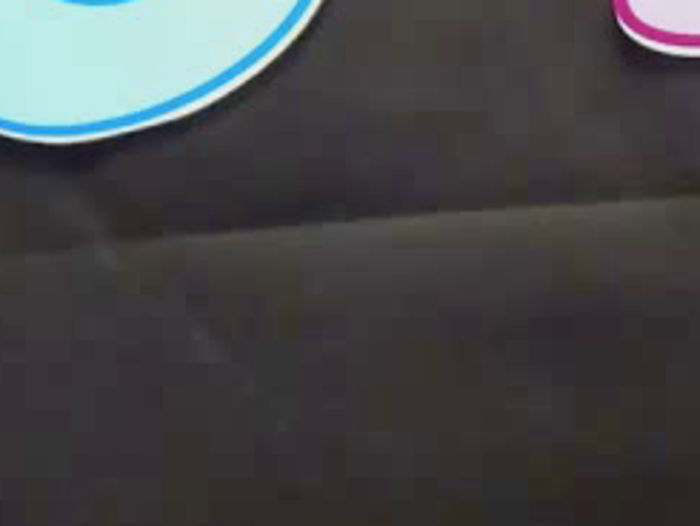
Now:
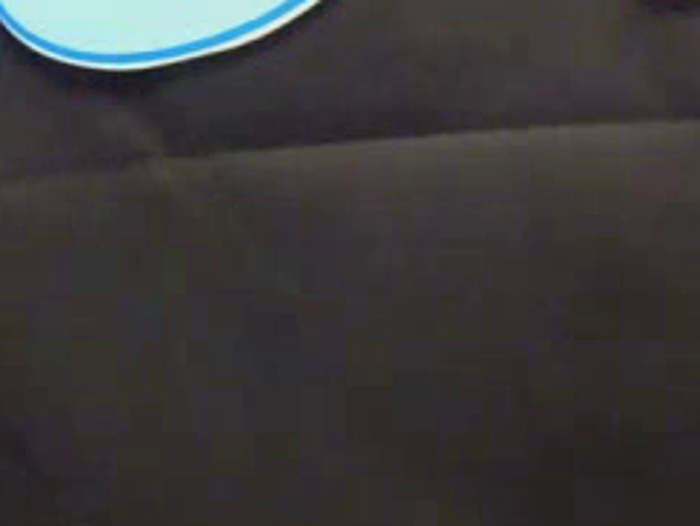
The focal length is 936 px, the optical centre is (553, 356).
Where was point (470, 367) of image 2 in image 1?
[444, 466]
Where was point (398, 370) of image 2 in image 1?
[367, 469]
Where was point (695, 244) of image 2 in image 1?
[690, 333]
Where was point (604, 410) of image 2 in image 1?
[592, 512]
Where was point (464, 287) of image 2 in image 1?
[435, 381]
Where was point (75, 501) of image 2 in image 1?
out of view
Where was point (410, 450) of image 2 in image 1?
out of view
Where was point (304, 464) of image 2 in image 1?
out of view
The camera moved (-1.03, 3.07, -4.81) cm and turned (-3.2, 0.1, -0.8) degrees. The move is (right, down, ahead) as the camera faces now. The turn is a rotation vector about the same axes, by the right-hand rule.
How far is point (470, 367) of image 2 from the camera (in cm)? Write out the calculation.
In image 1: (444, 466)
Lens distortion: too large to triangulate
Estimated depth ≈ 52.3 cm
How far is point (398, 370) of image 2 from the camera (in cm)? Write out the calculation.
In image 1: (367, 469)
Lens distortion: too large to triangulate
Estimated depth ≈ 53.1 cm
